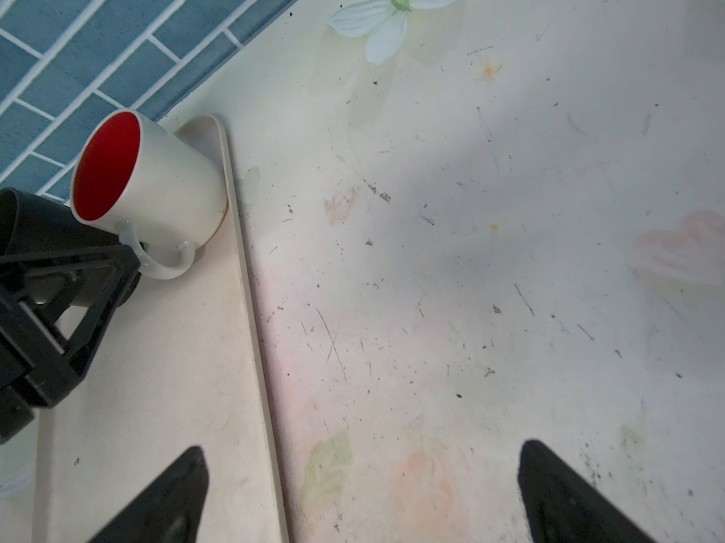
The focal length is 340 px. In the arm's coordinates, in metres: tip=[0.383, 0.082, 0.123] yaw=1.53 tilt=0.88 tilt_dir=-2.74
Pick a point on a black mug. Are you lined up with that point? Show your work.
Black mug: at (25, 223)
Spot straight below the gripper: (447, 421)
Offset right in the image ≈ -0.278 m
Offset up in the image ≈ 0.128 m
Image right, in the arm's axes = (cos(yaw), sin(yaw)) = (cos(1.53), sin(1.53)) = (0.041, 0.999)
Image up, in the arm's axes = (-sin(yaw), cos(yaw)) = (-0.999, 0.041)
Move = offset right × image right + offset up × image up = -0.278 × (0.041, 0.999) + 0.128 × (-0.999, 0.041) = (-0.139, -0.272) m
Target = tip + move = (0.383, 0.082) + (-0.139, -0.272) = (0.244, -0.190) m
Distance to move = √((-0.139)² + (-0.272)²) = 0.305 m
Lined up (within 0.02 m)? 0.305 ≥ 0.02, so no
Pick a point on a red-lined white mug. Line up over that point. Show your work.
Red-lined white mug: at (148, 192)
Spot straight below the gripper: (447, 421)
Offset right in the image ≈ -0.175 m
Offset up in the image ≈ 0.138 m
Image right, in the arm's axes = (cos(yaw), sin(yaw)) = (cos(1.53), sin(1.53)) = (0.041, 0.999)
Image up, in the arm's axes = (-sin(yaw), cos(yaw)) = (-0.999, 0.041)
Move = offset right × image right + offset up × image up = -0.175 × (0.041, 0.999) + 0.138 × (-0.999, 0.041) = (-0.145, -0.169) m
Target = tip + move = (0.383, 0.082) + (-0.145, -0.169) = (0.238, -0.087) m
Distance to move = √((-0.145)² + (-0.169)²) = 0.223 m
Lined up already (within 0.02 m)? 0.223 ≥ 0.02, so no
